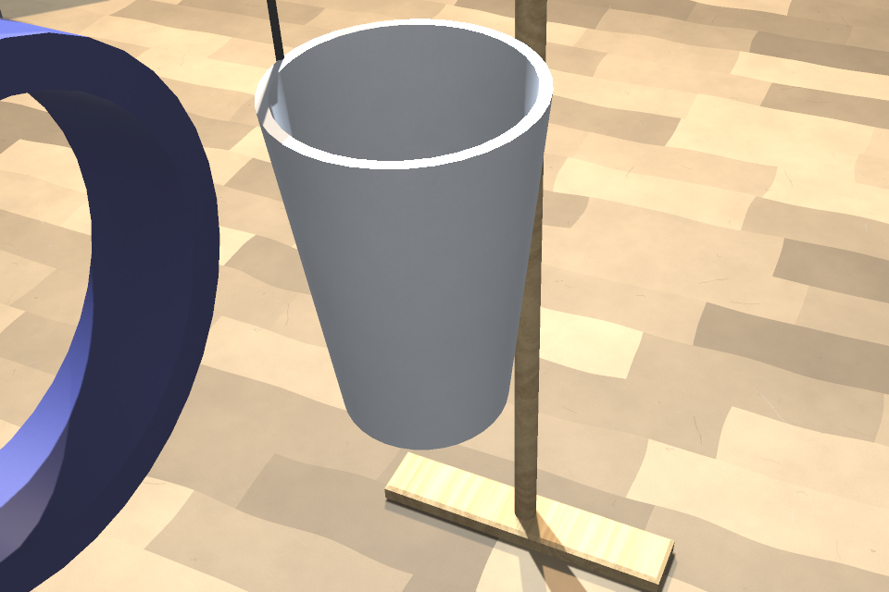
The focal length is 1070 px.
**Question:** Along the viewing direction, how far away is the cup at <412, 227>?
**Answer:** 22.6 centimetres

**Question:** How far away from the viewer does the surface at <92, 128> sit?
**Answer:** 18.6 centimetres

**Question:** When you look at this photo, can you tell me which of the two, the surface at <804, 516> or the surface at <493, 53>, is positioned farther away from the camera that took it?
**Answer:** the surface at <804, 516>

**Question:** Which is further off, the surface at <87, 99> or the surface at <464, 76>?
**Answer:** the surface at <464, 76>

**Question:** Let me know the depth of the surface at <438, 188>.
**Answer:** 21.9 centimetres

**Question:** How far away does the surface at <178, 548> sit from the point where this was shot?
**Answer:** 59.7 centimetres

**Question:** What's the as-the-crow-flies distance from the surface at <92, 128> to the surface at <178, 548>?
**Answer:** 45.3 centimetres

